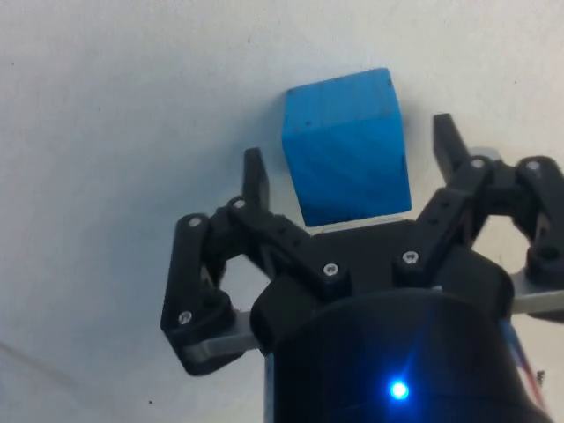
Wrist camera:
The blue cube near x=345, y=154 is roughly 4.8 centimetres across.
